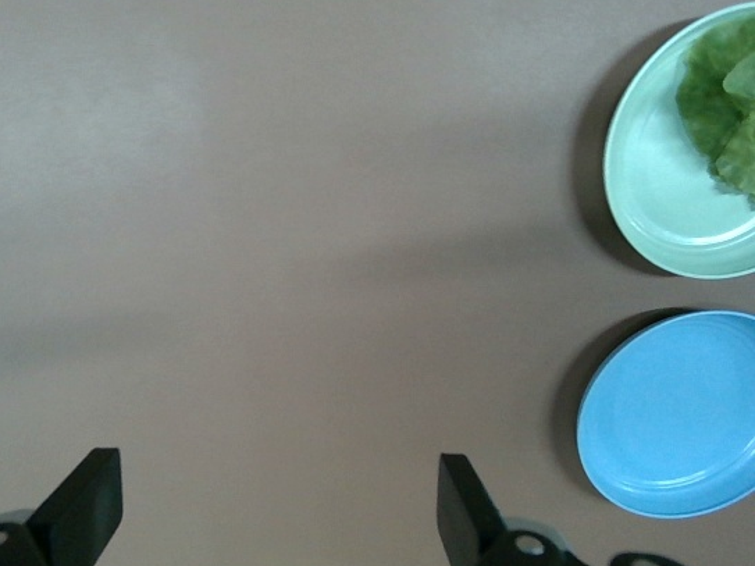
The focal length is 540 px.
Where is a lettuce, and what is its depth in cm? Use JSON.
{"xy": [720, 96], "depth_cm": 39.6}
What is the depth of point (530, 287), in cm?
44.6
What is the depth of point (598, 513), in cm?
50.5
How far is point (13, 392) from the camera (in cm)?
45.7
